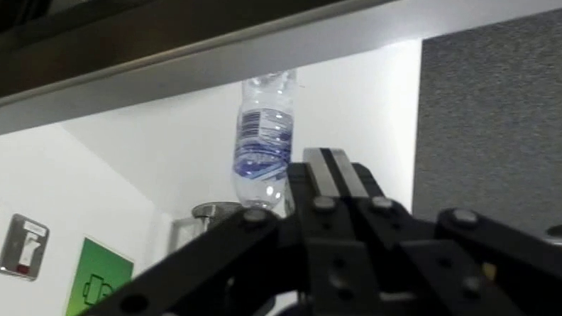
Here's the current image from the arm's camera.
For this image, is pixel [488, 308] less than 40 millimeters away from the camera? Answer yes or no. no
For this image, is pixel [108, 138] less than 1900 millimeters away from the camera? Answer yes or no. yes
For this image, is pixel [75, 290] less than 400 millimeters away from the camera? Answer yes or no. no
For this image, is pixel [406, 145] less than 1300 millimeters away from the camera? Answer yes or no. yes
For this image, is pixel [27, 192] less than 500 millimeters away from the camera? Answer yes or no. no
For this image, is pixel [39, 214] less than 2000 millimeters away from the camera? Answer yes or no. yes
